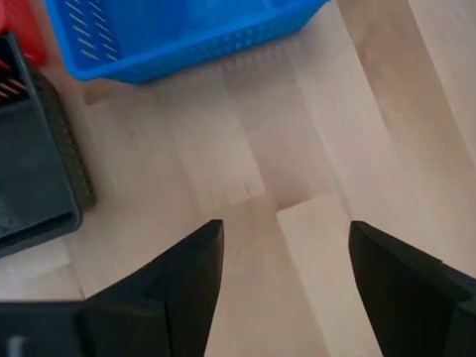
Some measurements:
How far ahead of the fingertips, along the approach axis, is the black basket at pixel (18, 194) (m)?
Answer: 0.104 m
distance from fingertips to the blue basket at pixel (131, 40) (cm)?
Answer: 18.7 cm
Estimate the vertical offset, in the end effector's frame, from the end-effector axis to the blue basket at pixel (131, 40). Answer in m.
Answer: up: 0.068 m
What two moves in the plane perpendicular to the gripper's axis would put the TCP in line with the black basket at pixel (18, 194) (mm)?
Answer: left: 176 mm / down: 31 mm
